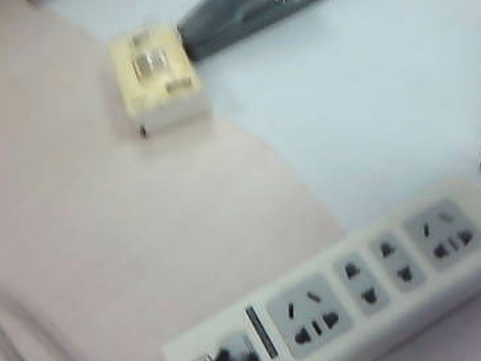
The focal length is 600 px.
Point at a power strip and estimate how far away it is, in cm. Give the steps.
Pixel: (319, 323)
Edges: (316, 256), (376, 357)
Size in pixels = √((376 − 316)² + (357 − 256)²) = 117 px
Real size ≈ 5.9 cm
Depth = focal length × real size ÷ size in pixels = 600 × 5.9 ÷ 117 = 30.3 cm
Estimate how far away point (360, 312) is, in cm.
31.0
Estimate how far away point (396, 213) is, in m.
0.345
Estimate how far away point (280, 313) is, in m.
0.311
